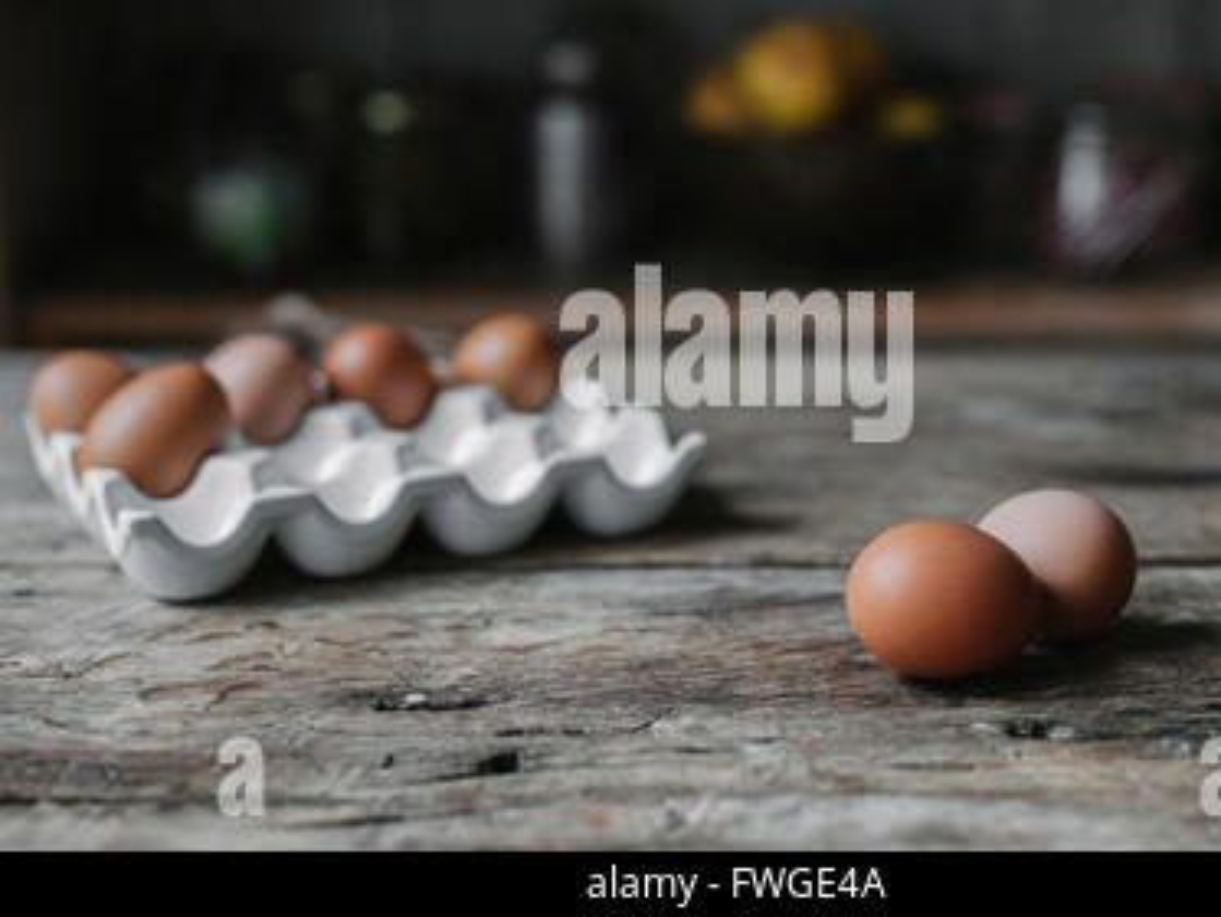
| true distance the spot at pixel (433, 748) to the yellow fruit @ (793, 76) | 819 millimetres |
| depth at the yellow fruit @ (793, 76) | 1470 millimetres |
| estimated depth of the egg carton @ (381, 489) | 833 millimetres |
| the brown egg @ (941, 600) distance to camera | 741 millimetres |
| viewer distance to the spot at pixel (433, 748) | 710 millimetres |
